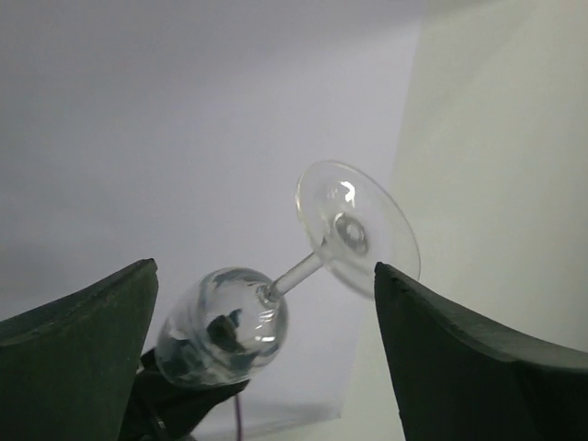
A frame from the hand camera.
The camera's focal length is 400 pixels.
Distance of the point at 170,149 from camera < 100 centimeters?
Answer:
yes
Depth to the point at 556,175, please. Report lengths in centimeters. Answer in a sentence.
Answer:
From the lens, the point at 556,175 is about 96.5 centimeters away.
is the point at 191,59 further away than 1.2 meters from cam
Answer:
no
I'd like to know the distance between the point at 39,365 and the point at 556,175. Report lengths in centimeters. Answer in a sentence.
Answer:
The Euclidean distance from the point at 39,365 to the point at 556,175 measures 112.6 centimeters.
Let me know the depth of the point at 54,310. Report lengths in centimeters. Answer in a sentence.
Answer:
The point at 54,310 sits 9.3 centimeters from the camera.
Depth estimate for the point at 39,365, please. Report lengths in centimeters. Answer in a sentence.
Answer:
Relative to the camera, the point at 39,365 sits at a depth of 7.6 centimeters.
